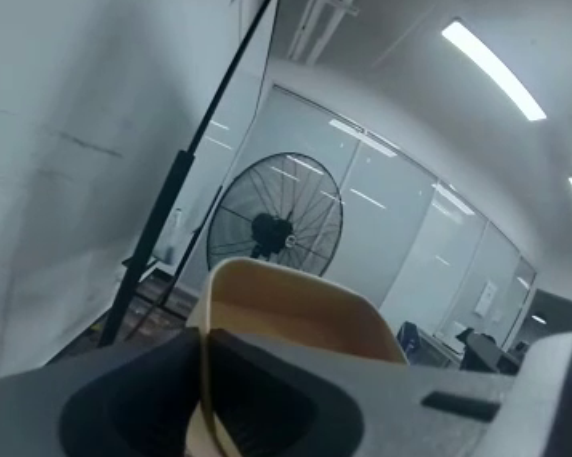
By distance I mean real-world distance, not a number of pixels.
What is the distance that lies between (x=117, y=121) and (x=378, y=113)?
272.1 cm

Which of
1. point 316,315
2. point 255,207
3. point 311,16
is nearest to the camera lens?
point 316,315

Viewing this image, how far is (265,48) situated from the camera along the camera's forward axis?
76.9cm

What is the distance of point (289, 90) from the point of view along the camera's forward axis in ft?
7.688

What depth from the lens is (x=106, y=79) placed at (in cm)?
42.7

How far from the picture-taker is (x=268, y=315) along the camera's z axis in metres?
0.167

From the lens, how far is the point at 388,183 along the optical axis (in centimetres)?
269.6

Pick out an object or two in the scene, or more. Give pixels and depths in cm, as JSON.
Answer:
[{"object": "container", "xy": [310, 305], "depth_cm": 17.7}]

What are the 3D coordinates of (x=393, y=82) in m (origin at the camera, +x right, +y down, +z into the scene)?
(1.327, -1.614, 2.576)

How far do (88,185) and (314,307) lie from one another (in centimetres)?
75.0

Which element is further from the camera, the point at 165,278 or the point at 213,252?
the point at 165,278

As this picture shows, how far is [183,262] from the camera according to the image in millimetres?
1685

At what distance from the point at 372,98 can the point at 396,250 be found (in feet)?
5.525

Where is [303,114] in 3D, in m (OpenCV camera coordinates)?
(0.229, -1.167, 2.420)

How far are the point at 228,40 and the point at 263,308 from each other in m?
1.582

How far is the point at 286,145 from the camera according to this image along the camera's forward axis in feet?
7.915

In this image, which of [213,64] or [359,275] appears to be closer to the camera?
[213,64]

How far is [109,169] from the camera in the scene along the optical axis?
64.5 centimetres
